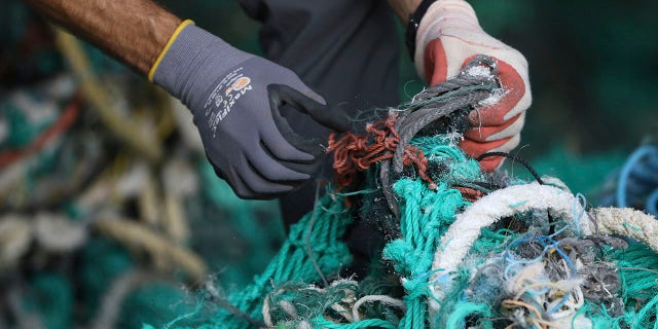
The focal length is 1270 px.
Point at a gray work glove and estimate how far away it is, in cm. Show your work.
Pixel: (245, 113)
Endpoints: (175, 39), (306, 179)
Span in pixels = √((306 − 175)² + (179 − 39)²) = 192 px
Actual span ≈ 18.3 cm
Distance = focal length × actual span ÷ span in pixels = 1270 × 18.3 ÷ 192 = 121.0 cm
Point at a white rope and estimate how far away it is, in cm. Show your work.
Pixel: (487, 218)
Endpoints: (432, 267), (555, 187)
Span in pixels = √((555 − 432)² + (267 − 187)²) = 147 px
Actual span ≈ 12.2 cm
Distance = focal length × actual span ÷ span in pixels = 1270 × 12.2 ÷ 147 = 105.4 cm
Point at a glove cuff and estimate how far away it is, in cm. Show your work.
Pixel: (193, 63)
Endpoints: (156, 83), (227, 43)
Span in pixels = √((227 − 156)² + (83 − 43)²) = 81 px
Actual span ≈ 8.3 cm
Distance = focal length × actual span ÷ span in pixels = 1270 × 8.3 ÷ 81 = 130.1 cm
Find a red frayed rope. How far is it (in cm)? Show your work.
Pixel: (372, 152)
Endpoints: (328, 151), (422, 151)
Span in pixels = 422 − 328 = 94 px
Actual span ≈ 8.4 cm
Distance = focal length × actual span ÷ span in pixels = 1270 × 8.4 ÷ 94 = 113.5 cm
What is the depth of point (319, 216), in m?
1.24
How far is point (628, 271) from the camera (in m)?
1.11
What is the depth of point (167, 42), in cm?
131.2
